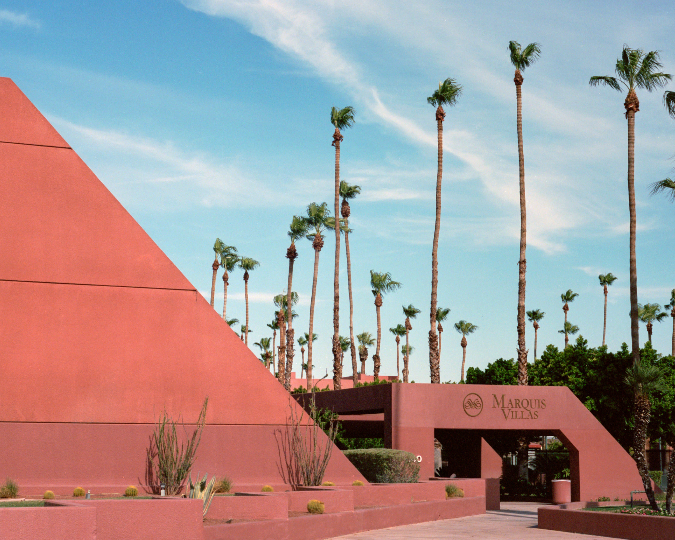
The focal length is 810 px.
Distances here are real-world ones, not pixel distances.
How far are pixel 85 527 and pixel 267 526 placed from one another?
438 centimetres

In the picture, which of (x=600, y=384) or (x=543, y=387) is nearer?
(x=543, y=387)

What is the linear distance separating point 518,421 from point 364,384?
38555 mm

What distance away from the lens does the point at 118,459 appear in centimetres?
1525

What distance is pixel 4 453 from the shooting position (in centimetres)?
1459

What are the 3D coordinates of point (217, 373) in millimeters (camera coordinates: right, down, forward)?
(-2409, 2067, 16144)

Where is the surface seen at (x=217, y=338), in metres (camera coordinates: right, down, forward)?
(-2.42, 1.39, 16.22)

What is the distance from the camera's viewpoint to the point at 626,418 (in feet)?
114

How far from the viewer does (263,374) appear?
1653cm

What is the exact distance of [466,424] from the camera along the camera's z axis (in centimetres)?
2577

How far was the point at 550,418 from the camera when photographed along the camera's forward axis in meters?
26.7

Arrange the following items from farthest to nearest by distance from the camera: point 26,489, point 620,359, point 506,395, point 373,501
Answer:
point 620,359 > point 506,395 > point 373,501 > point 26,489

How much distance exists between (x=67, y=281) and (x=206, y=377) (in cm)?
329

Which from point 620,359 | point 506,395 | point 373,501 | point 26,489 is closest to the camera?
point 26,489

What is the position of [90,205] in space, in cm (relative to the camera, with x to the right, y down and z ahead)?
(-485, -127, 1571)

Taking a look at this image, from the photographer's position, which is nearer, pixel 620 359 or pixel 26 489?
pixel 26 489

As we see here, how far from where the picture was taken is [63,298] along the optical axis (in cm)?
1532

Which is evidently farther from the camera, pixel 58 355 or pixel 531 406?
pixel 531 406

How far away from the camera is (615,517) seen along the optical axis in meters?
15.9

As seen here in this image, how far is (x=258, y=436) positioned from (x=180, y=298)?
3262mm

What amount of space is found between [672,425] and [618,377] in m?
20.5

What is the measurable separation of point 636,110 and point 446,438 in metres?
15.5

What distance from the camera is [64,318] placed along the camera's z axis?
15280 millimetres
